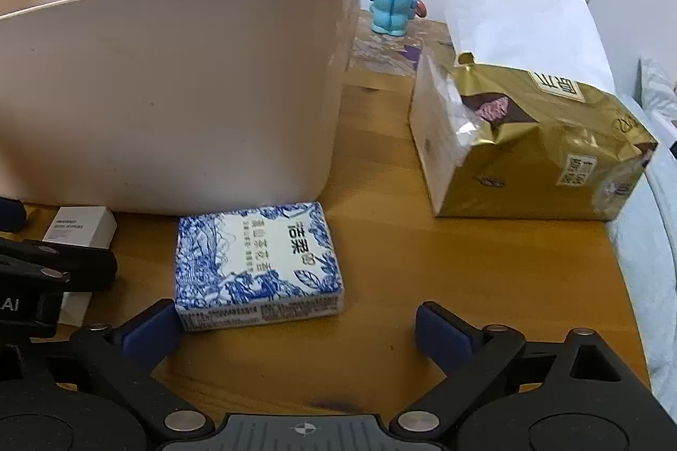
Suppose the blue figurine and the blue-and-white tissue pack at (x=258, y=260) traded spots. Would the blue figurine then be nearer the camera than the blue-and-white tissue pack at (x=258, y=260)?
yes

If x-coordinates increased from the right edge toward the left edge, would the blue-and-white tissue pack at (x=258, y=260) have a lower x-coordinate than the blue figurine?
no

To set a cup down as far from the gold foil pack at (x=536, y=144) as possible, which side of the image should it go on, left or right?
left

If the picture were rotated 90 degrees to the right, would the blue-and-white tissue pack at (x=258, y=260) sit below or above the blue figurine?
above

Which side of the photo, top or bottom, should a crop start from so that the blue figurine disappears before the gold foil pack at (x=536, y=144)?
top

